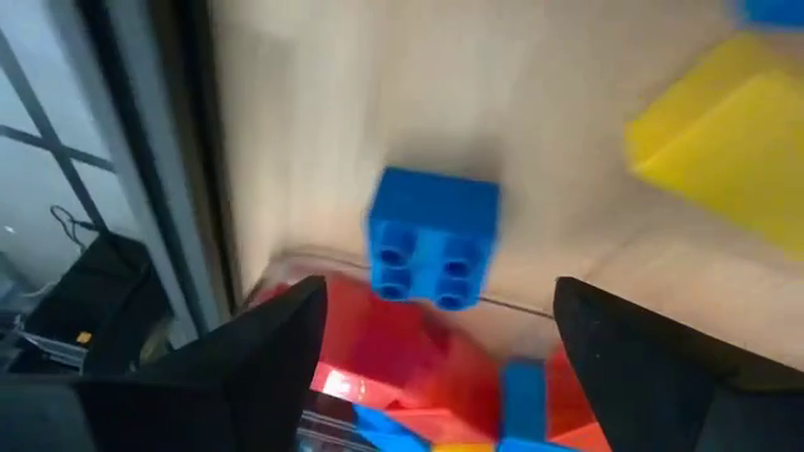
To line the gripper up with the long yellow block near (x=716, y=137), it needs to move 4.2 cm to the right.
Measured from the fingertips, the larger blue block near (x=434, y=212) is 2.7 cm away.
